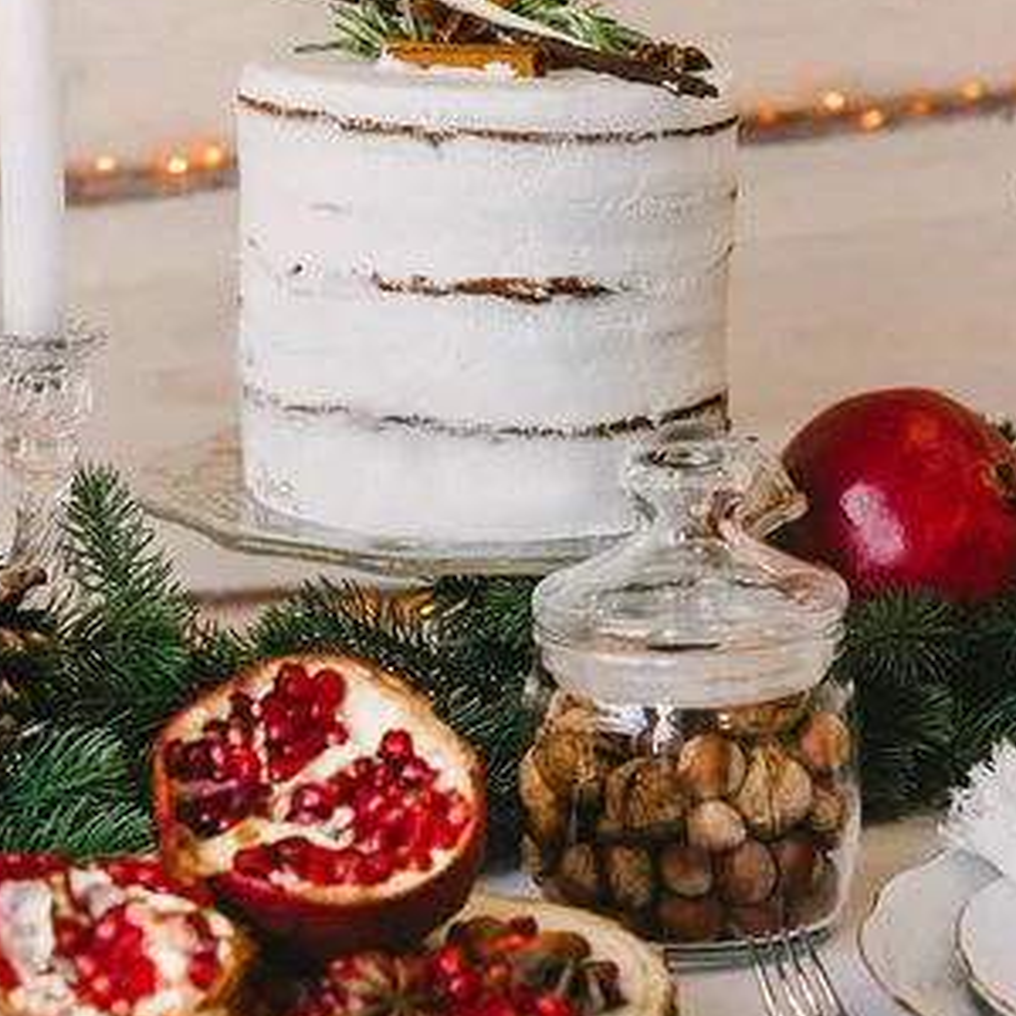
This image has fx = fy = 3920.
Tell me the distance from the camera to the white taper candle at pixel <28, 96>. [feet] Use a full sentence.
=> From where the picture was taken, the white taper candle at pixel <28, 96> is about 4 feet away.
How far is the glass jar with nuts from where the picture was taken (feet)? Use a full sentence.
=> Seen from the camera, the glass jar with nuts lies at a depth of 4 feet.
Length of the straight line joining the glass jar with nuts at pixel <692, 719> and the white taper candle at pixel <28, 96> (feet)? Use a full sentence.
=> As the crow flies, the glass jar with nuts at pixel <692, 719> to the white taper candle at pixel <28, 96> is 1 foot.
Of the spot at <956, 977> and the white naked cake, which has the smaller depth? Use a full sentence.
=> Between the spot at <956, 977> and the white naked cake, the lens is nearest to the spot at <956, 977>.
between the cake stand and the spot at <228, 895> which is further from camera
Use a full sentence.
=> From the camera's viewpoint, the farther of the cake stand and the spot at <228, 895> is the cake stand.
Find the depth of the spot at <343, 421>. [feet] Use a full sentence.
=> Measured from the camera, the spot at <343, 421> is 4 feet away.
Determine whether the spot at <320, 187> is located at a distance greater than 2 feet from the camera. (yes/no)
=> Yes
